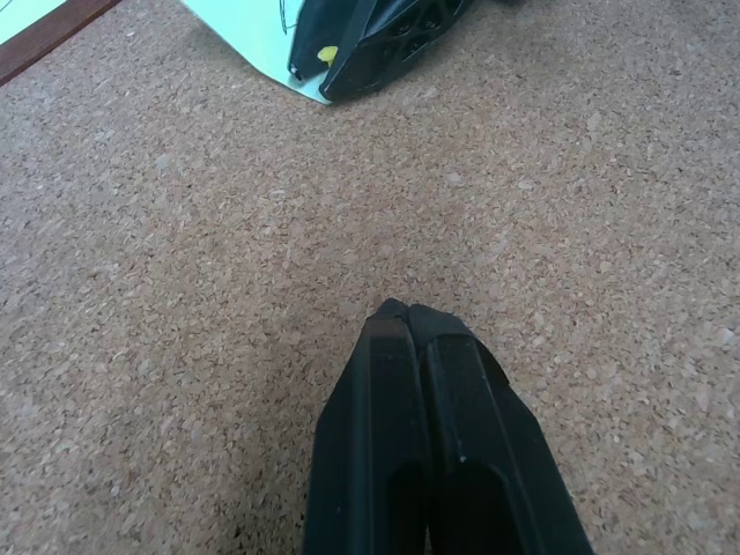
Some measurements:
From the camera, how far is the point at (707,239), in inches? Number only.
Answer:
4.4
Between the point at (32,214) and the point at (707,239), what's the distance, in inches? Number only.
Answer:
7.4
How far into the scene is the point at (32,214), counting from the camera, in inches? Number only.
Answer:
5.3
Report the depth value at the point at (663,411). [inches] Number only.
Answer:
3.7
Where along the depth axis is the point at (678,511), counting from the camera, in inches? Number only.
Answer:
3.4
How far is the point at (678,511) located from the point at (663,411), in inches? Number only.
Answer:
0.8
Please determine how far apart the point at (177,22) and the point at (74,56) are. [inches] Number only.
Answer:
1.6
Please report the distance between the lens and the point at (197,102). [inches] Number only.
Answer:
6.0
